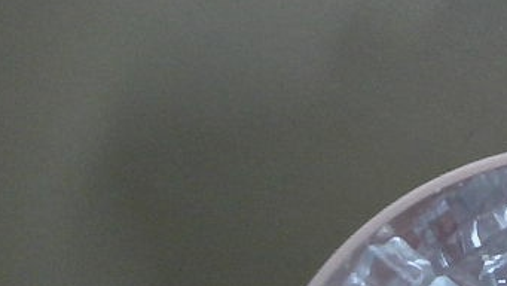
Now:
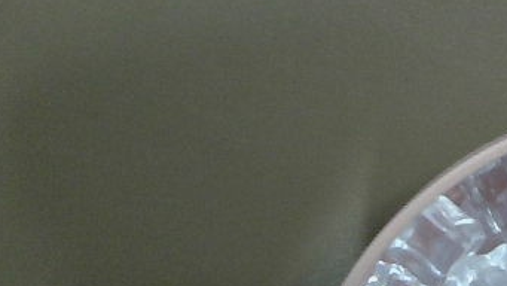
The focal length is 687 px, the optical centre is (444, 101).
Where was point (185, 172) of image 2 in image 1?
[164, 235]
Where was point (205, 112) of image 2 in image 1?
[178, 180]
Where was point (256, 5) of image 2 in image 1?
[214, 82]
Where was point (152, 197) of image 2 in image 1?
[137, 261]
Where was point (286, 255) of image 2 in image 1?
out of view
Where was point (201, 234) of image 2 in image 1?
out of view
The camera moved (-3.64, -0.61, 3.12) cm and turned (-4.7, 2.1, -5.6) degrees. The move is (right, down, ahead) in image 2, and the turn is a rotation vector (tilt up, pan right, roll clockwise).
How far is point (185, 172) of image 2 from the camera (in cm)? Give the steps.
In image 1: (164, 235)
Lens distortion: small
Without the rotation = (164, 235) rotated by (4.7, -2.1, 5.6) degrees = (128, 150)
Parallax in x = 128 − 185 = -57 px
Pixels from centre = 128 − 444 = -316 px
Depth = (focal length × move right − pixels from centre × move ahead) ÷ parallax = (687 × (-3.64) − (-316) × 3.12) ÷ (-57) = (-2500.68 − (-985.92)) ÷ (-57) = -1514.76 ÷ (-57) = 26.6 cm
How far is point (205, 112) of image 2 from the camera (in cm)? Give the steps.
In image 1: (178, 180)
Lens distortion: small
Without the rotation = (178, 180) rotated by (4.7, -2.1, 5.6) degrees = (146, 96)
Parallax in x = 146 − 205 = -59 px
Pixels from centre = 146 − 444 = -298 px
Depth = (focal length × move right − pixels from centre × move ahead) ÷ parallax = (687 × (-3.64) − (-298) × 3.12) ÷ (-59) = (-2500.68 − (-929.76)) ÷ (-59) = -1570.92 ÷ (-59) = 26.6 cm
